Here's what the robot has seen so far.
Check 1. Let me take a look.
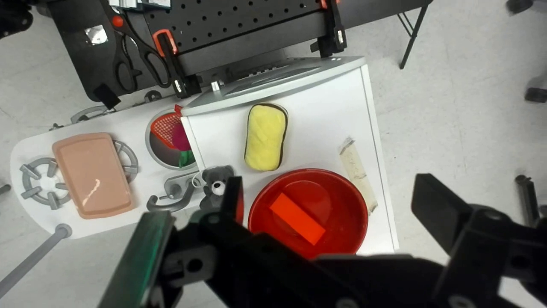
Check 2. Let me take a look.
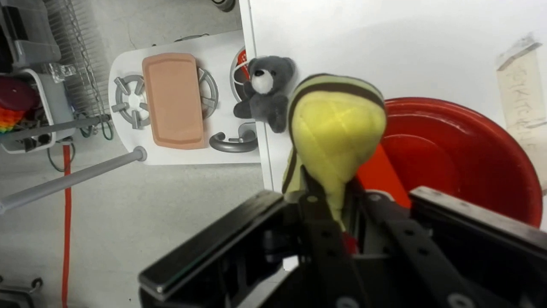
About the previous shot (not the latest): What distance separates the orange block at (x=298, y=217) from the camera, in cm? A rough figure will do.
About 45 cm.
